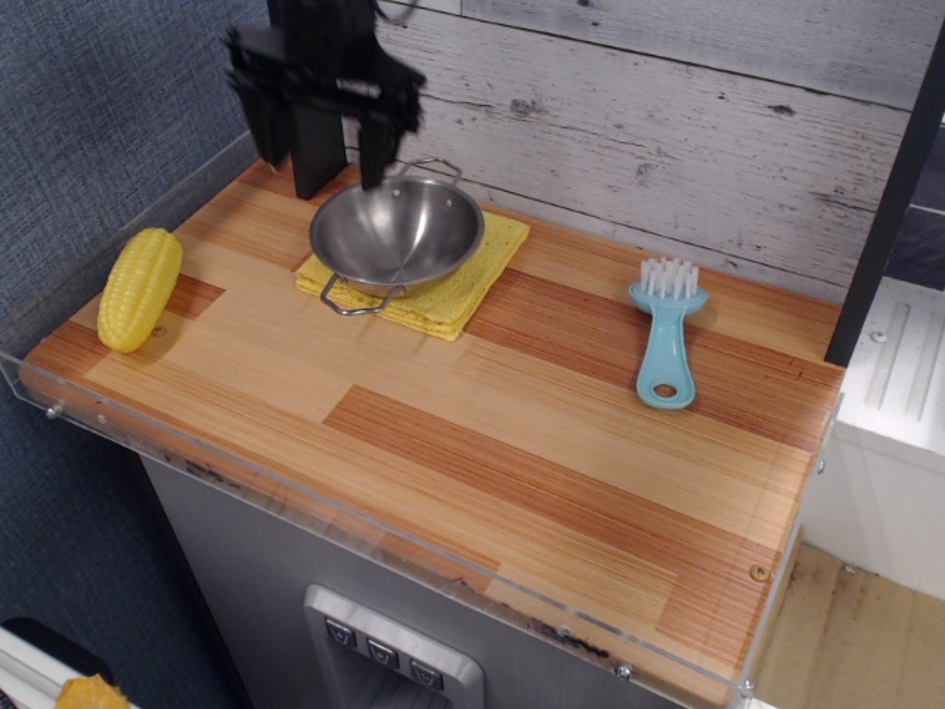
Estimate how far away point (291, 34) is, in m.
0.414
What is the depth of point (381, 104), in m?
0.434
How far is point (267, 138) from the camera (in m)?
0.462
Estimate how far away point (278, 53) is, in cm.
43.1
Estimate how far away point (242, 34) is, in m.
0.439
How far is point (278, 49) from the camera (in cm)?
43.3
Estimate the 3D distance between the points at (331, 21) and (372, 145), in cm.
6.3
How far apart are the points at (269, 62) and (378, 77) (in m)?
0.062
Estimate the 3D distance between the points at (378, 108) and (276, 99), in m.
0.058
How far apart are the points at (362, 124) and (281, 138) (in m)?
0.063
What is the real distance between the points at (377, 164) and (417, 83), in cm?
4.8
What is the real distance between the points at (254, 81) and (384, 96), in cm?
6.5
